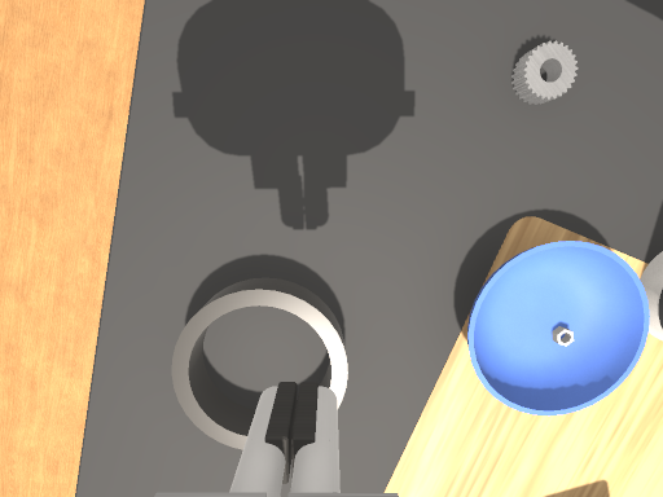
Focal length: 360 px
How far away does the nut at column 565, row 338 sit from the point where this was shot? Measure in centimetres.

21.3 cm

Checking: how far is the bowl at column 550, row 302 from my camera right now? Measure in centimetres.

21.1 cm

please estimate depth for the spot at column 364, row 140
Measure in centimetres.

19.6 cm

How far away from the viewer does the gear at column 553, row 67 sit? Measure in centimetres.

18.7 cm

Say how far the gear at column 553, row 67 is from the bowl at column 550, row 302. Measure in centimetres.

12.9 cm

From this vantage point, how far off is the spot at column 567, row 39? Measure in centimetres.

19.1 cm

